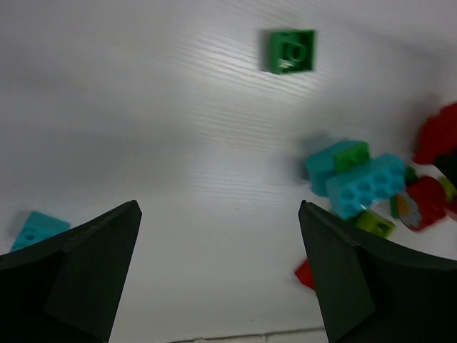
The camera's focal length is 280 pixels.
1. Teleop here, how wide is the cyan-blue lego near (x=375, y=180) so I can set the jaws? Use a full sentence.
The real width of the cyan-blue lego near (x=375, y=180) is roughly 3.3 centimetres.
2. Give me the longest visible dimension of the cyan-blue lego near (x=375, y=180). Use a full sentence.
The span of the cyan-blue lego near (x=375, y=180) along its longest direction is 6.8 centimetres.
